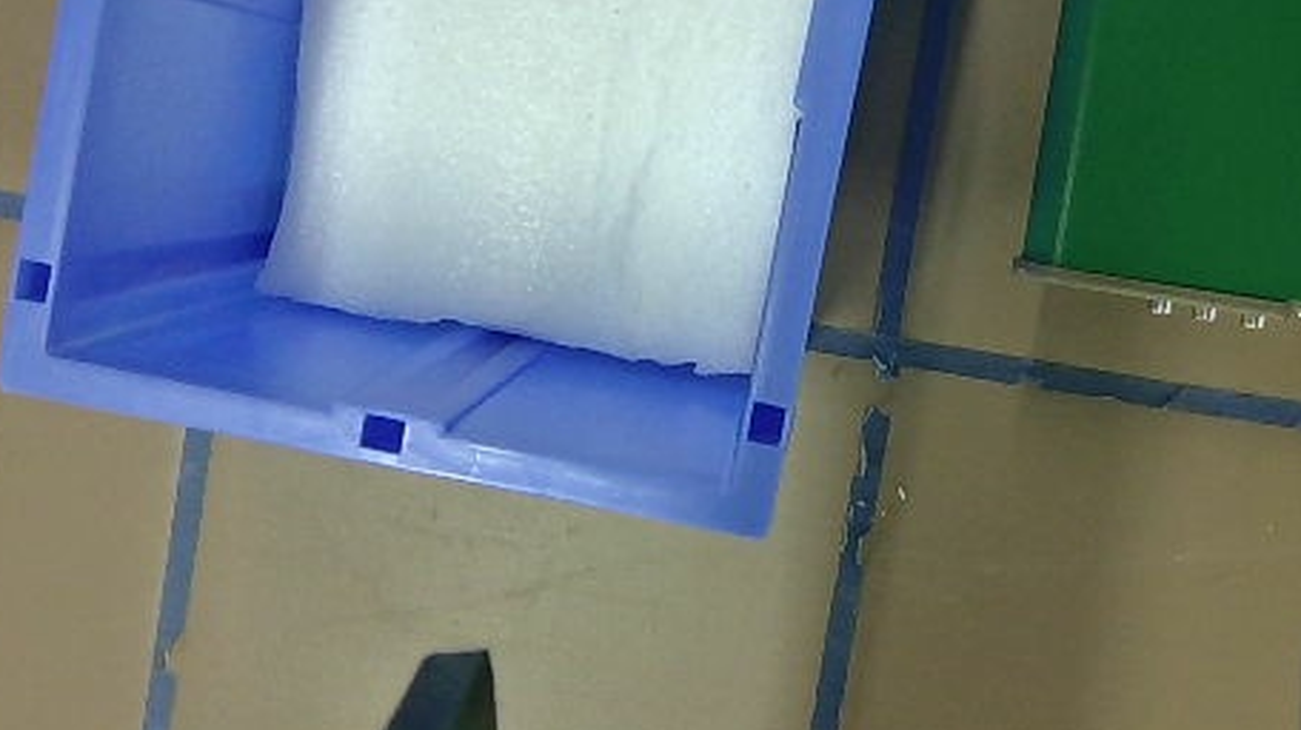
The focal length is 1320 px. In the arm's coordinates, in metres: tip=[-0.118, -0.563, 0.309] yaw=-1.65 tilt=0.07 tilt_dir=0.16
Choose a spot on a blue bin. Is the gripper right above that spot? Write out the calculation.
Blue bin: pixel (141, 315)
Spot straight below the gripper: (837, 332)
Offset right in the picture ≈ -0.199 m
Offset up in the picture ≈ 0.019 m
Picture right, in the arm's axes = (cos(yaw), sin(yaw)) = (cos(-1.65), sin(-1.65)) = (-0.079, -0.997)
Picture up, in the arm's axes = (-sin(yaw), cos(yaw)) = (0.997, -0.079)
Move = offset right × picture right + offset up × picture up = -0.199 × (-0.079, -0.997) + 0.019 × (0.997, -0.079) = (0.035, 0.197) m
Goal = tip + move = (-0.118, -0.563) + (0.035, 0.197) = (-0.083, -0.366) m
Distance to move = √(0.035² + 0.197²) = 0.200 m
Lined up (within 0.02 m)? 0.200 ≥ 0.02, so no
